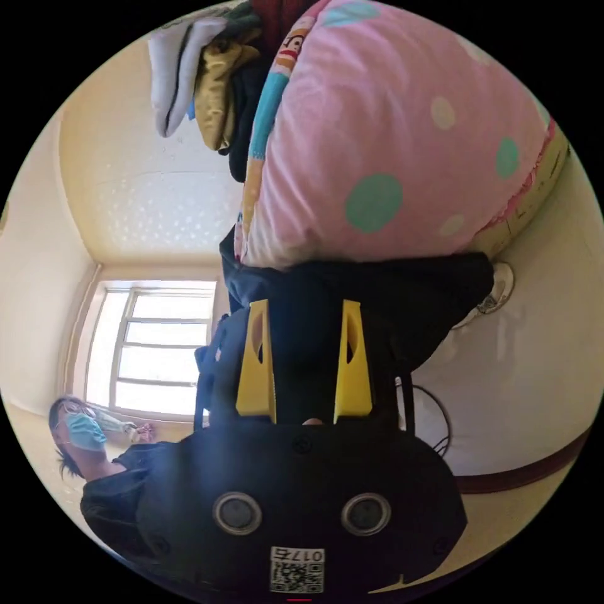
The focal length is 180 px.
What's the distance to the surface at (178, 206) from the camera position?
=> 1.42 meters or so.
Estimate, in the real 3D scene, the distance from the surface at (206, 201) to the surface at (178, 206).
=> They're about 0.33 meters apart.
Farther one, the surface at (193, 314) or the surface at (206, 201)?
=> The farther one is the surface at (193, 314).
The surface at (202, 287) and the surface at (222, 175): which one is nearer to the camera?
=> The surface at (222, 175) is closest.
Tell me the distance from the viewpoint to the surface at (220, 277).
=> 2.24 meters from the camera.
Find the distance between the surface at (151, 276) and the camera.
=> Maybe 1.89 meters.
